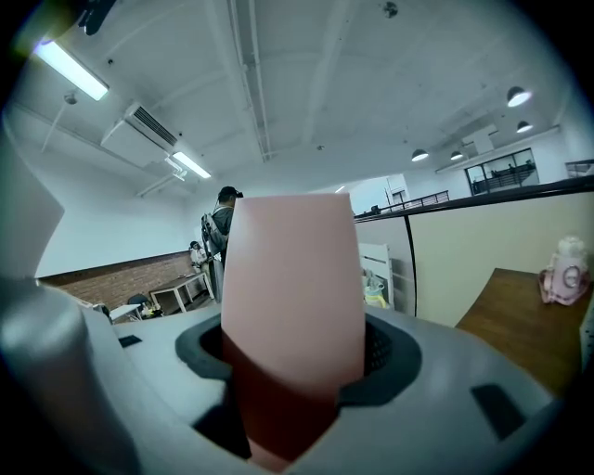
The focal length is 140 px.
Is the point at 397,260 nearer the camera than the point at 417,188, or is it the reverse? point at 397,260
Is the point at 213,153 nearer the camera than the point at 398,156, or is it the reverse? point at 213,153
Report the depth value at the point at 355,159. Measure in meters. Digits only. 4.09
